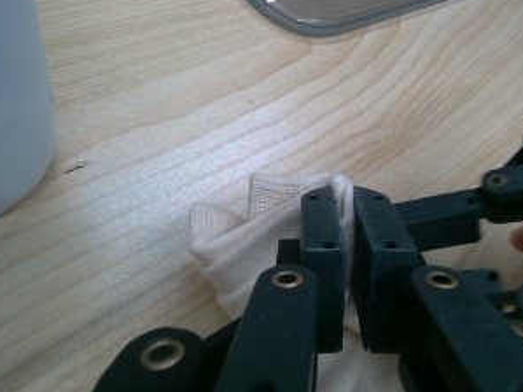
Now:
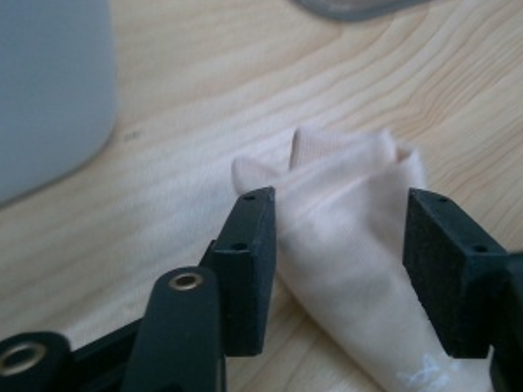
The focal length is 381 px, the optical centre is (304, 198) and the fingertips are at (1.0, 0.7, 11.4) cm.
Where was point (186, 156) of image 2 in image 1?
[139, 190]
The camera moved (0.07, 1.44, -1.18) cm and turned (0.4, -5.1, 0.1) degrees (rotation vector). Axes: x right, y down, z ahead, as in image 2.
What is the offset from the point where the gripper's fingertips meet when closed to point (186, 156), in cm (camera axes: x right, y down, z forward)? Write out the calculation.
Same point in image 1: (139, 190)
Lens distortion: small
Corrected for the turn = (139, 190) rotated by (-0.4, 5.1, -0.1) degrees = (178, 193)
Shift in y = 193 - 156 = 37 px
Pixels from centre = 193 - 198 = -5 px
Depth = (focal length * move down - pixels from centre * move ahead) / shift = (381 * 1.44 - (-5) * (-1.18)) / 37 = (548.64 - 5.9) / 37 = 542.74 / 37 = 14.7 cm
Right of the camera = (x - centre x) * depth / focal length = (186 - 304) * 14.7 / 381 = -4.6 cm
Down from the camera = (y - centre y) * depth / focal length = (156 - 198) * 14.7 / 381 = -1.6 cm
From the fingertips = (right, down, depth) - fingertips = (-4.6, -1.6, 14.7) - (1.0, 0.7, 11.4) = (-5.6, -2.3, 3.3) cm
Between the fingers? no
